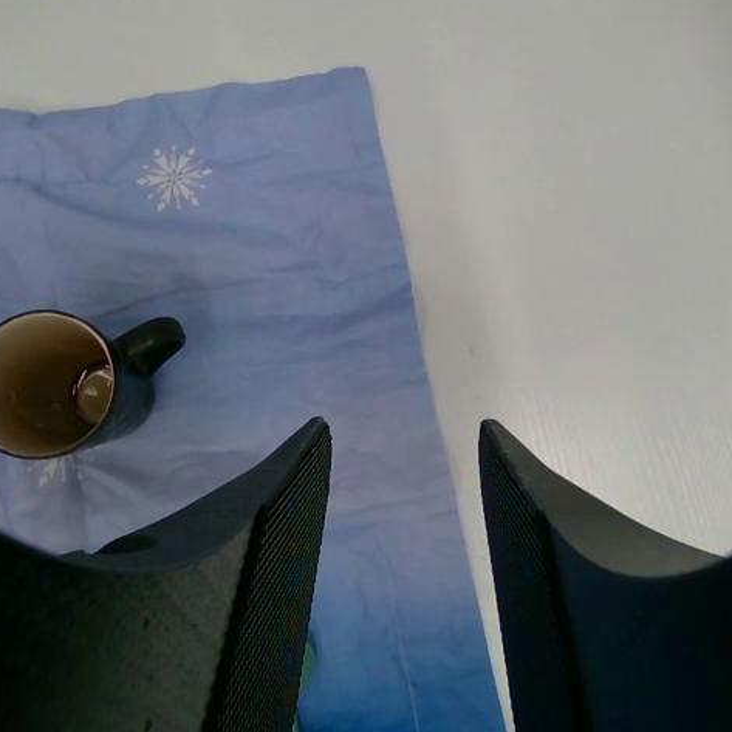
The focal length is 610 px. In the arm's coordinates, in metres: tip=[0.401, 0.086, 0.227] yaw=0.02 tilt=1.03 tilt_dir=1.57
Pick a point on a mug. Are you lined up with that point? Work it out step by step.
Mug: pixel (54, 389)
Spot straight below the gripper: (398, 447)
Error right in the image ≈ -0.183 m
Error up in the image ≈ 0.029 m
Image right, in the arm's axes = (cos(yaw), sin(yaw)) = (cos(0.02), sin(0.02)) = (1.000, 0.020)
Image up, in the arm's axes = (-sin(yaw), cos(yaw)) = (-0.020, 1.000)
Move = error right * image right + error up * image up = -0.183 * (1.000, 0.020) + 0.029 * (-0.020, 1.000) = (-0.184, 0.025) m
Target = tip + move = (0.401, 0.086) + (-0.184, 0.025) = (0.217, 0.111) m
Distance to move = sqrt((-0.184)^2 + 0.025^2) = 0.186 m
Lined up (within 0.02 m)? 0.186 >= 0.02, so no
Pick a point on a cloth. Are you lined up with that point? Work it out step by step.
Cloth: pixel (226, 208)
Spot straight below the gripper: (398, 447)
Error right in the image ≈ -0.104 m
Error up in the image ≈ 0.142 m
Image right, in the arm's axes = (cos(yaw), sin(yaw)) = (cos(0.02), sin(0.02)) = (1.000, 0.020)
Image up, in the arm's axes = (-sin(yaw), cos(yaw)) = (-0.020, 1.000)
Move = error right * image right + error up * image up = -0.104 * (1.000, 0.020) + 0.142 * (-0.020, 1.000) = (-0.107, 0.140) m
Target = tip + move = (0.401, 0.086) + (-0.107, 0.140) = (0.294, 0.226) m
Distance to move = sqrt((-0.107)^2 + 0.140^2) = 0.176 m
Lined up (within 0.02 m)? 0.176 >= 0.02, so no
